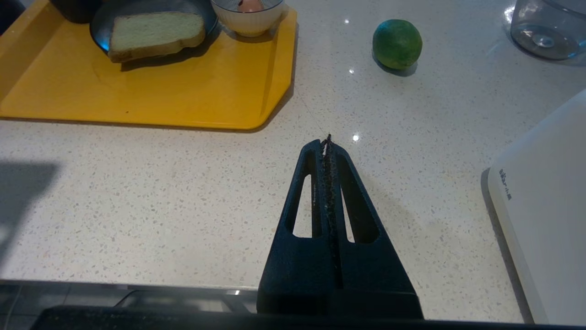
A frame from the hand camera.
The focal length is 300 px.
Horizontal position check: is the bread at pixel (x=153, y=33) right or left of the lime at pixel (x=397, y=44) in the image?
left
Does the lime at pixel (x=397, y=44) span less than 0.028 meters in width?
nope
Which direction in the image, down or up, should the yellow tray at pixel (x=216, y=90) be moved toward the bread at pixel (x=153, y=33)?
up
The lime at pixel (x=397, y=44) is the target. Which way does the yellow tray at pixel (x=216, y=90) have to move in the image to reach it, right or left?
right
